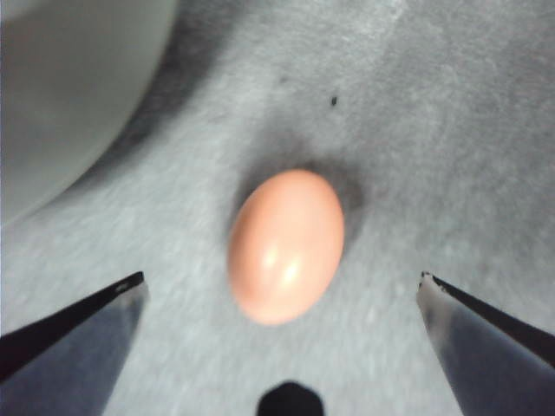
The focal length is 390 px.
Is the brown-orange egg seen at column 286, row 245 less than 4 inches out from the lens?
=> no
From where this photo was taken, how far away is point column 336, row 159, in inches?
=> 6.7 inches
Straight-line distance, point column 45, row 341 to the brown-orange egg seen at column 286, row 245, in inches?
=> 3.0 inches
